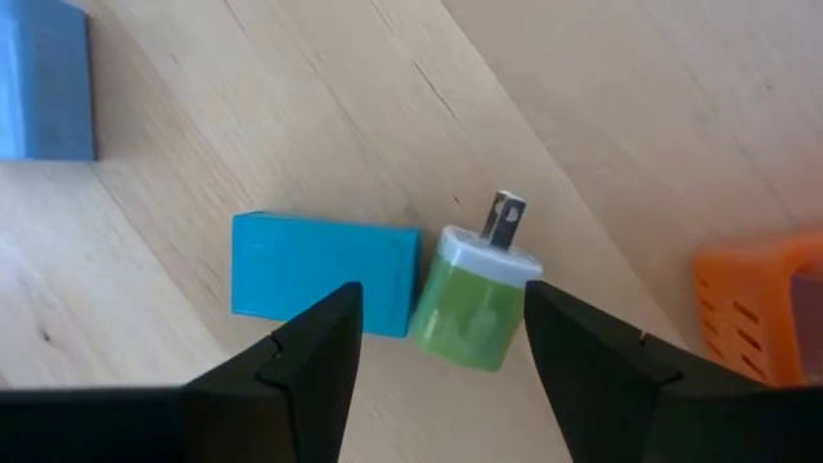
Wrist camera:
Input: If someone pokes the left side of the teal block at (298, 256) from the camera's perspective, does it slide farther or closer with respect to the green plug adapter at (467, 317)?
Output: closer
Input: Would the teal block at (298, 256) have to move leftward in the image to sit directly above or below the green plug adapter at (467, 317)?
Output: no
